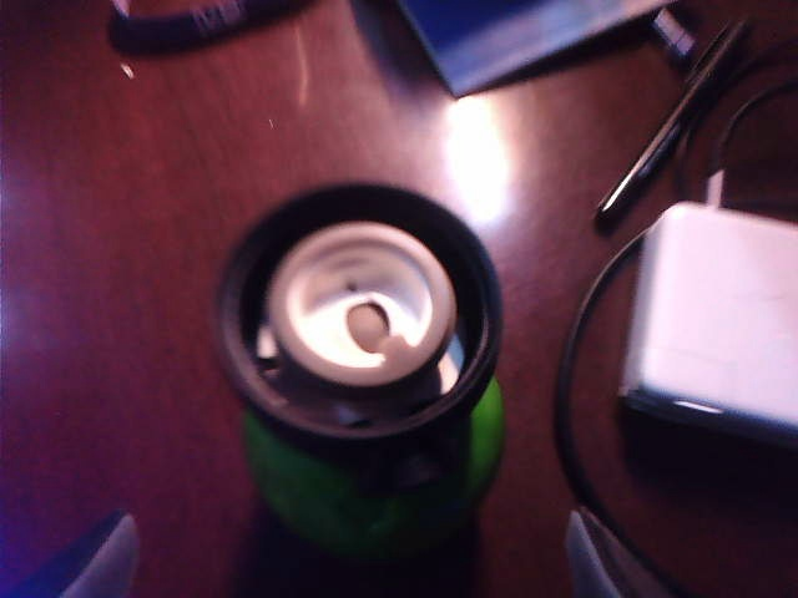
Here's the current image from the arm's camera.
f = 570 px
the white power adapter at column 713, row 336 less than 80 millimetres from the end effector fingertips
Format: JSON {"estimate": false}
